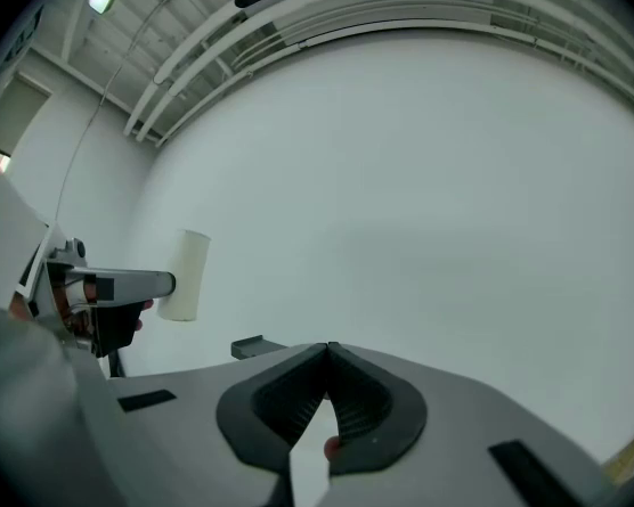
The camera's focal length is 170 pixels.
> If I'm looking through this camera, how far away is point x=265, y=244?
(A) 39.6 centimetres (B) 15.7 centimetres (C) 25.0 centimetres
(A)
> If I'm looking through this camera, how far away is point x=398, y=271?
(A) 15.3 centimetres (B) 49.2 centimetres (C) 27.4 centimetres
(C)
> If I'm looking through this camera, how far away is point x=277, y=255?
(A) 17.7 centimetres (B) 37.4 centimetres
(B)
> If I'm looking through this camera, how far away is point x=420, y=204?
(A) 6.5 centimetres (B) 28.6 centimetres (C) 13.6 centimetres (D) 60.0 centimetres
(B)
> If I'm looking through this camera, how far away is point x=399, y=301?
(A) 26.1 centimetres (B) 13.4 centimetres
(A)
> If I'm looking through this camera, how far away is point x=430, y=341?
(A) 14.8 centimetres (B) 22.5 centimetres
(B)
